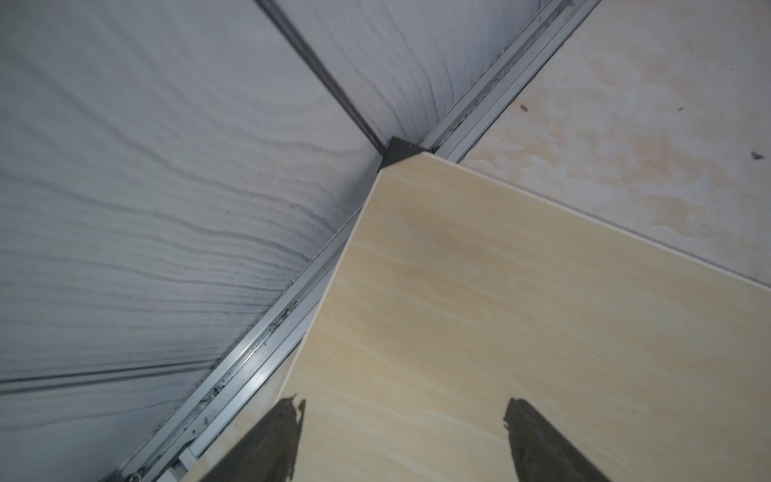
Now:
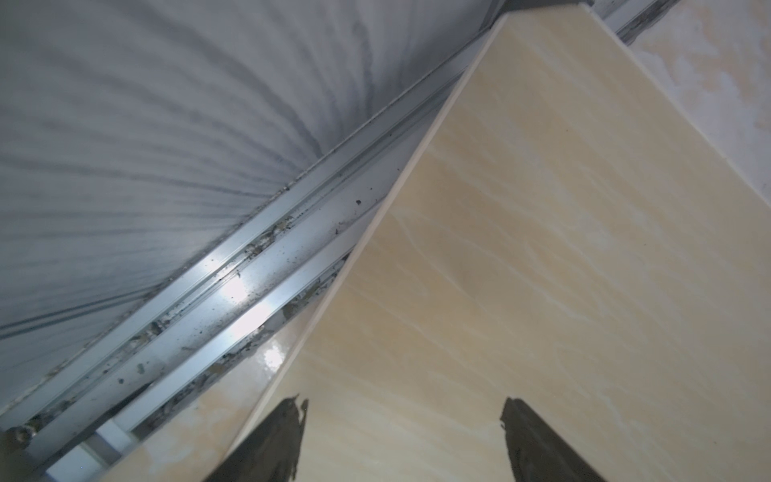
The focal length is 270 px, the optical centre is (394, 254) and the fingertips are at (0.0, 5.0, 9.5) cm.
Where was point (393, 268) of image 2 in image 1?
[340, 312]
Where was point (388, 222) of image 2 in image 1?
[335, 286]
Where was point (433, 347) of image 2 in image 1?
[373, 359]
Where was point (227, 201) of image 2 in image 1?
[252, 294]
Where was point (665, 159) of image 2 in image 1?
[505, 211]
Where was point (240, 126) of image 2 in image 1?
[249, 254]
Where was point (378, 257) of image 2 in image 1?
[331, 307]
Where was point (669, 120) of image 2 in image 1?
[501, 190]
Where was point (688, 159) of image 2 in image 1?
[522, 207]
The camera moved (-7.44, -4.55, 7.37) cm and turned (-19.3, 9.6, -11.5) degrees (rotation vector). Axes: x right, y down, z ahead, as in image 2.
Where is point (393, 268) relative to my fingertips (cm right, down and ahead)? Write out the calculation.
Match in image 1: (340, 312)
Lens distortion: small
Without the rotation = (340, 312) rotated by (19.3, -9.6, 11.5) degrees = (290, 204)
Shift in x = 290 - 393 = -103 px
Pixels from centre = 290 - 394 = -104 px
Depth = (focal length * move right - pixels from centre * move ahead) / shift = (270 * (-7.44) - (-104) * 7.37) / (-103) = (-2008.8 - (-766.48)) / (-103) = -1242.32 / (-103) = 12.1 cm
Right of the camera = (x - centre x) * depth / focal length = (393 - 394) * 12.1 / 270 = 0.0 cm
Down from the camera = (y - centre y) * depth / focal length = (268 - 254) * 12.1 / 270 = 0.6 cm
Offset = (right, down, depth) - fingertips = (0.0, 0.6, 12.1) - (0.0, 5.0, 9.5) = (0.0, -4.4, 2.6) cm
Between the fingers? no
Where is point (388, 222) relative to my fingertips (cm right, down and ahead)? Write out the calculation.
Match in image 1: (335, 286)
Lens distortion: small
Without the rotation = (335, 286) rotated by (19.3, -9.6, 11.5) degrees = (287, 175)
Shift in x = 287 - 388 = -101 px
Pixels from centre = 287 - 394 = -107 px
Depth = (focal length * move right - pixels from centre * move ahead) / shift = (270 * (-7.44) - (-107) * 7.37) / (-101) = (-2008.8 - (-788.59)) / (-101) = -1220.21 / (-101) = 12.1 cm
Right of the camera = (x - centre x) * depth / focal length = (388 - 394) * 12.1 / 270 = -0.3 cm
Down from the camera = (y - centre y) * depth / focal length = (222 - 254) * 12.1 / 270 = -1.4 cm
Offset = (right, down, depth) - fingertips = (-0.3, -1.4, 12.1) - (0.0, 5.0, 9.5) = (-0.3, -6.4, 2.6) cm
Between the fingers? no
